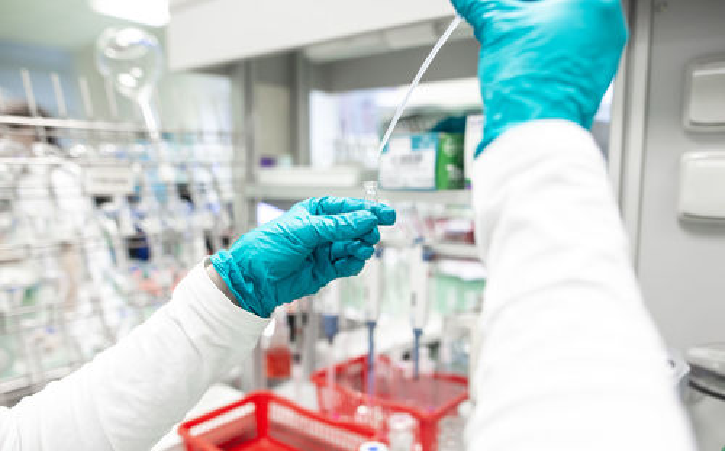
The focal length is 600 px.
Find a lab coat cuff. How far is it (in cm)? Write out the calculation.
Location: (221, 303)
Endpoints: (187, 276), (260, 334)
Size in pixels = sqrt((260 - 187)**2 + (334 - 276)**2) = 93 px
Real size ~ 9.5 cm
Depth = focal length * real size / size in pixels = 600 * 9.5 / 93 = 61.3 cm
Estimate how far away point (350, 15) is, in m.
0.798
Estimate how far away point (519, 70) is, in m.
0.496
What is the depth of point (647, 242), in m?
0.728
